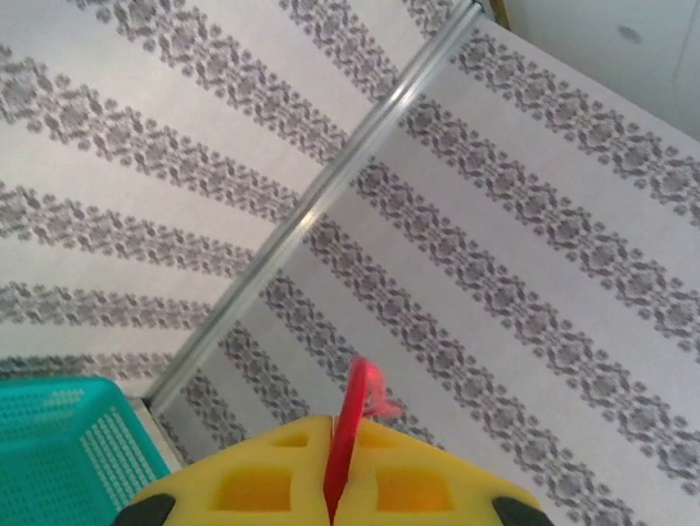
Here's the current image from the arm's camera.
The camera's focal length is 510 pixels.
Question: what depth is the point at x=513, y=203 at
Answer in a sentence.
Answer: Judging by eye, the point at x=513, y=203 is 78.5 cm from the camera.

Question: what depth is the point at x=154, y=125 at
Answer in a sentence.
Answer: Judging by eye, the point at x=154, y=125 is 60.1 cm from the camera.

Question: what depth is the point at x=527, y=79 at
Answer in a sentence.
Answer: Judging by eye, the point at x=527, y=79 is 79.5 cm from the camera.

Question: what depth is the point at x=186, y=255 at
Answer in a sentence.
Answer: Judging by eye, the point at x=186, y=255 is 80.6 cm from the camera.

